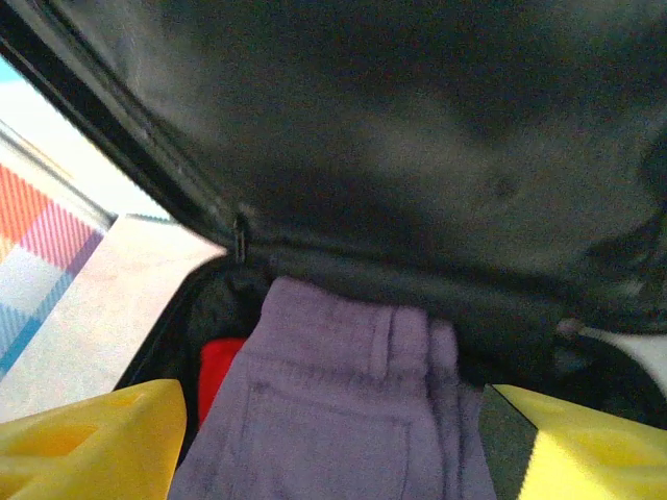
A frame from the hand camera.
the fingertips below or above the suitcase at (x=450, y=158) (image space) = Below.
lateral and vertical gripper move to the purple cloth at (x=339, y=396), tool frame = Right by 0.2 inches and down by 6.0 inches.
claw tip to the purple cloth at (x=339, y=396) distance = 8.5 inches.
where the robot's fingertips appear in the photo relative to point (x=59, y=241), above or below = Below.
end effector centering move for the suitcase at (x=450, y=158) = Right by 2.2 inches and up by 1.1 inches.
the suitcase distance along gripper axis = 4.9 inches.
